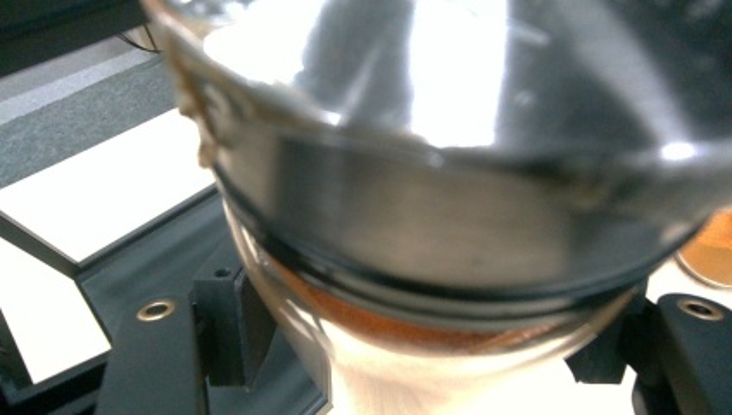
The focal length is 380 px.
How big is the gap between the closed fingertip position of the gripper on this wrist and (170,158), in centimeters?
32.8

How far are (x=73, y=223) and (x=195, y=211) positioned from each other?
0.103m

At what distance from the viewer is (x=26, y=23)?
16.7 centimetres

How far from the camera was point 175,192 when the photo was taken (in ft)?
1.121

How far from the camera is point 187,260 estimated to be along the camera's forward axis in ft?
0.989

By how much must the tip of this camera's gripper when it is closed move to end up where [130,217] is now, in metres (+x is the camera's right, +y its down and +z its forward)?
(-0.216, 0.002, 0.213)

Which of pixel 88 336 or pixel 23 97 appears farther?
pixel 23 97

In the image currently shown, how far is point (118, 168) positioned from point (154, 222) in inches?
3.46

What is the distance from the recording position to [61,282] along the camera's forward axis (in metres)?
0.299

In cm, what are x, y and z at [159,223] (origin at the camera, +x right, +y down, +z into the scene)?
(-17.0, 1.4, 30.9)

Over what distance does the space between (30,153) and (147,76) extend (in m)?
0.439

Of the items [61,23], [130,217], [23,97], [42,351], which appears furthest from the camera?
[23,97]

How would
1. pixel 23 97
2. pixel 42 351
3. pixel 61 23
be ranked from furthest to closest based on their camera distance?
pixel 23 97
pixel 42 351
pixel 61 23

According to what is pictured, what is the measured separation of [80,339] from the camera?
0.921 ft

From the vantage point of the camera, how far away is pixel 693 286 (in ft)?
1.131

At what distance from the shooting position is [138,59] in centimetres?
138.3

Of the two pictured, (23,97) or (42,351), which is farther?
(23,97)

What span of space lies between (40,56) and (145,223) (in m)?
0.156

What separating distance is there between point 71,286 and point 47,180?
106 millimetres

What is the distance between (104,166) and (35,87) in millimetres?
1319

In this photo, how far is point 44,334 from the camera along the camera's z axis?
0.926ft

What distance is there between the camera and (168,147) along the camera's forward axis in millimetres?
373

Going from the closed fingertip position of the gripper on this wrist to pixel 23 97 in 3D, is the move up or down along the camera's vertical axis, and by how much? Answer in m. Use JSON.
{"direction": "up", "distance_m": 0.369}

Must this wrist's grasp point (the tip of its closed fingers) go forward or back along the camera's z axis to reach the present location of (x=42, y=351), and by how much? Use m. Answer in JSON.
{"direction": "forward", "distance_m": 0.163}

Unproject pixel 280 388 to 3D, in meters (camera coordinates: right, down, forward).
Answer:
(-0.061, 0.132, 0.271)

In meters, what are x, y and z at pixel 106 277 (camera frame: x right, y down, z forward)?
(-0.201, 0.055, 0.289)
